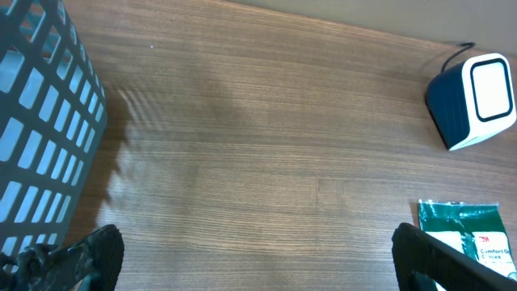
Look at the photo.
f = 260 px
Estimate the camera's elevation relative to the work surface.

343 millimeters

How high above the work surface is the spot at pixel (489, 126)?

62 millimeters

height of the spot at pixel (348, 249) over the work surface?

0 millimeters

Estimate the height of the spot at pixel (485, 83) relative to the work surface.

80 millimeters

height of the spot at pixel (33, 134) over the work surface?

134 millimeters

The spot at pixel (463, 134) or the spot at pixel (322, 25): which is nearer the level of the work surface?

the spot at pixel (322, 25)

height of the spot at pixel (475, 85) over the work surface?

80 millimeters

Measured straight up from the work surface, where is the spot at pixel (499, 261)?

17 millimeters

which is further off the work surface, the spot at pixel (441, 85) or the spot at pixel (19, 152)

the spot at pixel (19, 152)

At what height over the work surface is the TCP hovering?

243 millimeters

